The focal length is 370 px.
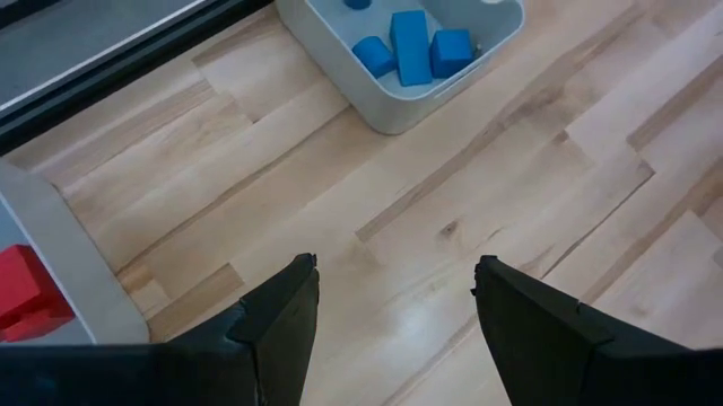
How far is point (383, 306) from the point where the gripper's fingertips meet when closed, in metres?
0.20

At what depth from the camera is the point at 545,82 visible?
36.1 cm

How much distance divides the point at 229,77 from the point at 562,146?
1.042ft

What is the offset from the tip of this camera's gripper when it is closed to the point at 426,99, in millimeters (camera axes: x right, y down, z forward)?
(36, -98, 160)

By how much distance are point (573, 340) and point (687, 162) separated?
41.0cm

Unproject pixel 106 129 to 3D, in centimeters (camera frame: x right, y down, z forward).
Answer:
(-22.2, -6.7, 31.3)

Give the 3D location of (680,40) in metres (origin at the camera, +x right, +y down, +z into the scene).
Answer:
(0.338, -0.179, 0.388)

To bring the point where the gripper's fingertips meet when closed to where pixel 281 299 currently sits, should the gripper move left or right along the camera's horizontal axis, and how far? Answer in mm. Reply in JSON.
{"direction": "left", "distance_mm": 27}

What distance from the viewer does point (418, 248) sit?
12.32 inches

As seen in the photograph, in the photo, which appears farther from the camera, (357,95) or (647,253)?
(647,253)

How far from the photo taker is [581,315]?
6.8 cm

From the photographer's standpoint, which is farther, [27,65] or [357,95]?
[27,65]

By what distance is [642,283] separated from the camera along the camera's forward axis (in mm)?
322

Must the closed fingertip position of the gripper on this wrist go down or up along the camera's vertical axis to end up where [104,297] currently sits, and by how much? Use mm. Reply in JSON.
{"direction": "down", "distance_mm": 42}

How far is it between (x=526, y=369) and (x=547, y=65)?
0.37m

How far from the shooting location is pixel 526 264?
0.32 metres

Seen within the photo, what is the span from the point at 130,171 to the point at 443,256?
275mm

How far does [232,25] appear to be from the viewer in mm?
345

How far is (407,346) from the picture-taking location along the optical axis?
0.29m

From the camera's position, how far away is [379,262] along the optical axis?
30.7 cm

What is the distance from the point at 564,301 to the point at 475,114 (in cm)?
29.9

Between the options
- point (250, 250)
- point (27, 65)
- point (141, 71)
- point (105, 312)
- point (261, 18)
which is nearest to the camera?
point (105, 312)

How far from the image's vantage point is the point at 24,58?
1.20 m

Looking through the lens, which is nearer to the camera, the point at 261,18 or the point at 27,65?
the point at 261,18

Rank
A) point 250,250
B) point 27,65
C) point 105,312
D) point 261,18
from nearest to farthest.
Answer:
1. point 105,312
2. point 250,250
3. point 261,18
4. point 27,65

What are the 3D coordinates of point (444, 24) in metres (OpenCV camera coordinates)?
(0.078, -0.178, 0.354)

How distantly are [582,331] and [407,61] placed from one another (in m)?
0.31
